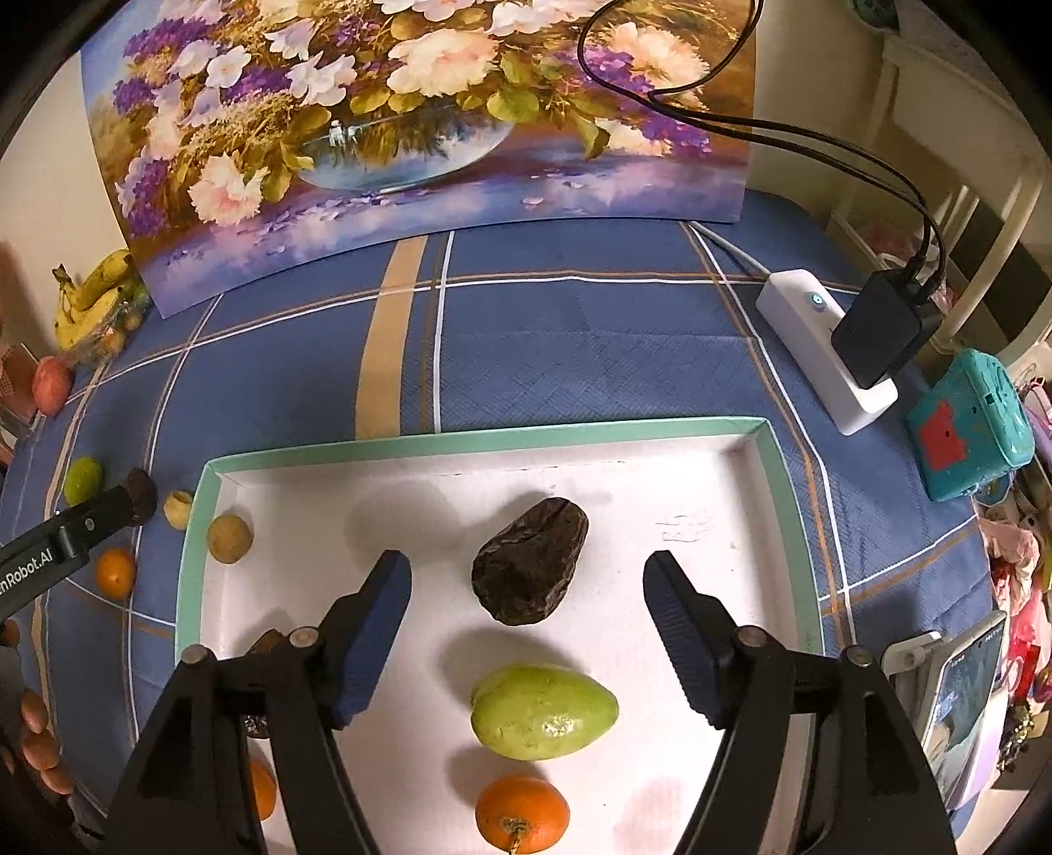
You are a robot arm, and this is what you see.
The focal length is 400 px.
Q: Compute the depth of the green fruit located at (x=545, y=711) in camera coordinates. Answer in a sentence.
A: The depth of the green fruit located at (x=545, y=711) is 4.5 inches.
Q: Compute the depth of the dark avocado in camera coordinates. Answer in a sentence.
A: The depth of the dark avocado is 5.6 inches.
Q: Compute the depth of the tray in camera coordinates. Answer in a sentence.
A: The depth of the tray is 6.7 inches.
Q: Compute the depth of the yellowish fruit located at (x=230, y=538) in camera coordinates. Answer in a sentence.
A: The depth of the yellowish fruit located at (x=230, y=538) is 6.4 inches.
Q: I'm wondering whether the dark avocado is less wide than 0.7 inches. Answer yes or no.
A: no
